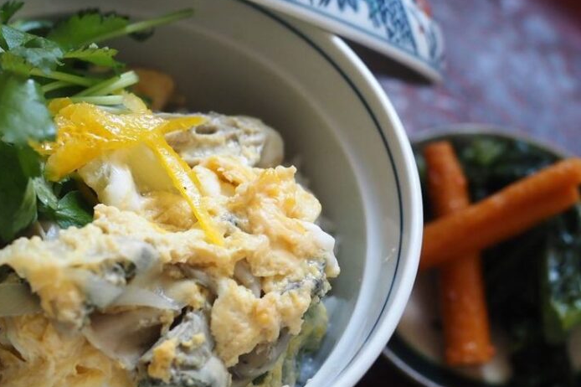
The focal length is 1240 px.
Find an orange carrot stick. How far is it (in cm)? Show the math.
Location: (460, 269)
Endpoints: (440, 141), (471, 363)
Size in the image = √((471 − 440)² + (363 − 141)²) = 224 px
Actual size ≈ 6.4 cm
Distance from the camera = focal length × actual size ÷ size in the image = 1240 × 6.4 ÷ 224 = 35.4 cm
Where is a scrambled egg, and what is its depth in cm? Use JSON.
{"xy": [126, 301], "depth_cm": 25.1}
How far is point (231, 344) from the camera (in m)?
0.254
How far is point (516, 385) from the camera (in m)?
0.342
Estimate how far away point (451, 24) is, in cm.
40.0
